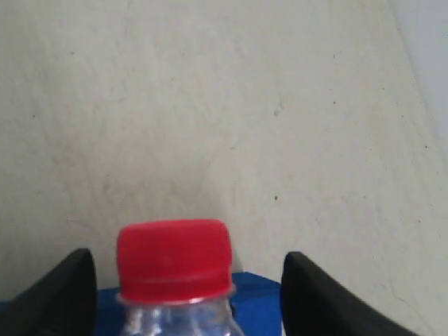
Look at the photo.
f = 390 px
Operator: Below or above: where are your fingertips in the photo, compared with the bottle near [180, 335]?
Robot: above
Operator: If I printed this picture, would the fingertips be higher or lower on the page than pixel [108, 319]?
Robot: higher
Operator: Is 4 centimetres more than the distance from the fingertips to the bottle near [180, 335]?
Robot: yes
